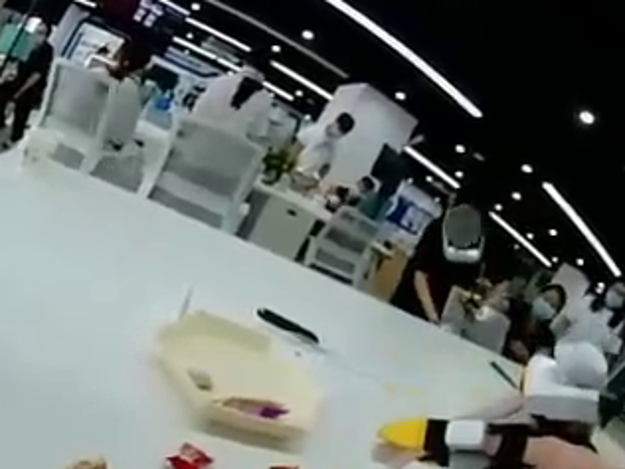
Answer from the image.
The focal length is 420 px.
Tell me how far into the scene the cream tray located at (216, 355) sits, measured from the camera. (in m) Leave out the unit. 0.49
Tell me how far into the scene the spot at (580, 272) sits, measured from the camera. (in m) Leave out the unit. 4.72
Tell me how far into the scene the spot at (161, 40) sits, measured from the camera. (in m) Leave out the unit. 2.43
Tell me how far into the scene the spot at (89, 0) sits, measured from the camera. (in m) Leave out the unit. 4.57
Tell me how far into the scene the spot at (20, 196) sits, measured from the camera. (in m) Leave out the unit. 0.63
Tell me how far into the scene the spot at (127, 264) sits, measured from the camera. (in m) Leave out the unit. 0.63
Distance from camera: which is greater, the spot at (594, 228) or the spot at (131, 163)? spot at (594, 228)
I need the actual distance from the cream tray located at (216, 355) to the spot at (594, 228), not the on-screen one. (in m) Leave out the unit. 5.75
